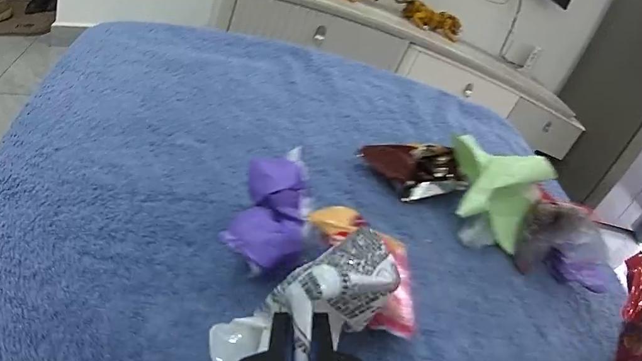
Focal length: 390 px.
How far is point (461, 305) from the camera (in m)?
0.225
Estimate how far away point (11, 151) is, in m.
0.189
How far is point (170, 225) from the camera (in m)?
0.196
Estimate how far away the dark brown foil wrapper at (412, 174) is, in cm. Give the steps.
Actual size ≈ 4.1 cm
Opposite edges: (412, 144), (412, 200)
Size in the image = 200 - 144 = 56 px
Depth = focal length * actual size / size in the image = 390 * 4.1 / 56 = 28.6 cm
